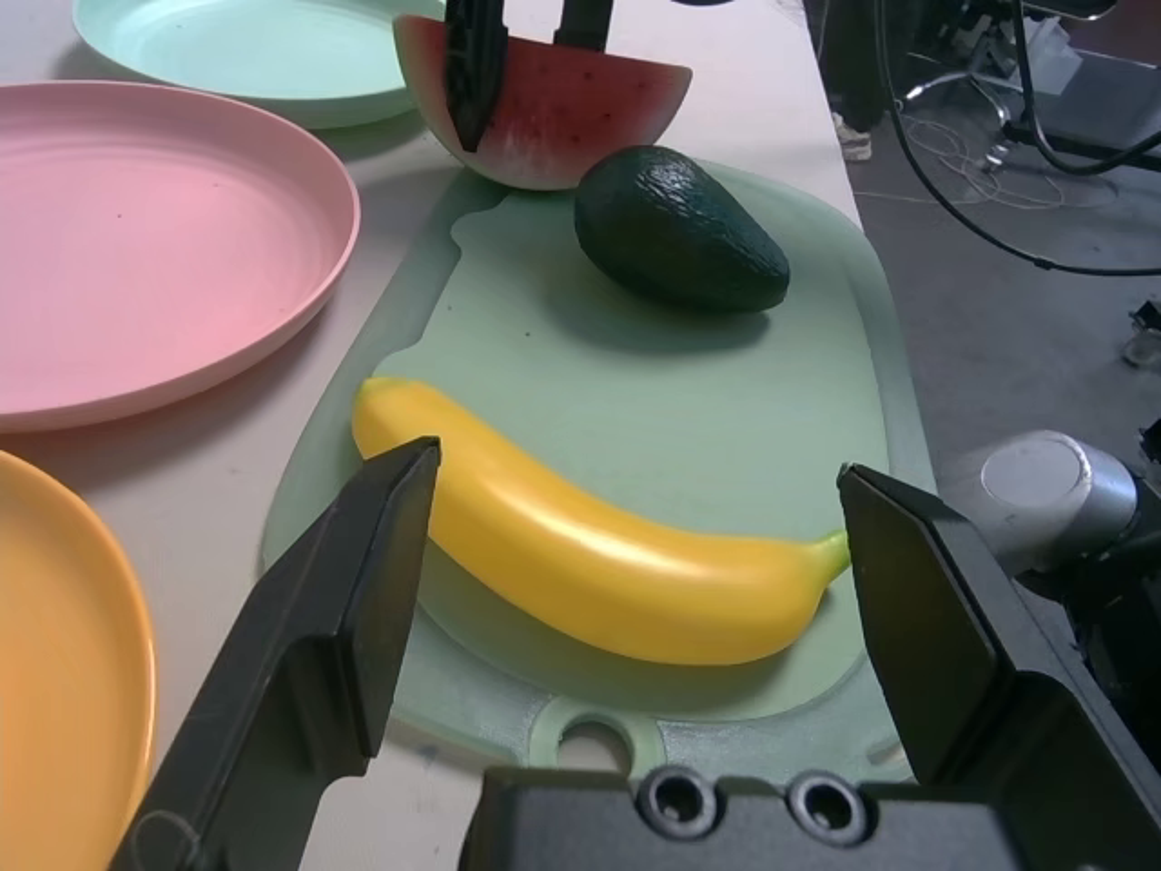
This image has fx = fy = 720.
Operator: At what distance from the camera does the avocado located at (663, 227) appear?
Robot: around 11 in
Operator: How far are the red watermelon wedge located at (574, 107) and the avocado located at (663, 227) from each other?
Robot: around 3 in
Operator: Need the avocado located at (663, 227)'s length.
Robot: around 3 in
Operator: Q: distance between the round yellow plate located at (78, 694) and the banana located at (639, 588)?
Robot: around 5 in
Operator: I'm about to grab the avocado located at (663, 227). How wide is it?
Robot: around 2 in
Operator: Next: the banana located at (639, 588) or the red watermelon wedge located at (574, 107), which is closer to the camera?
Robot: the banana
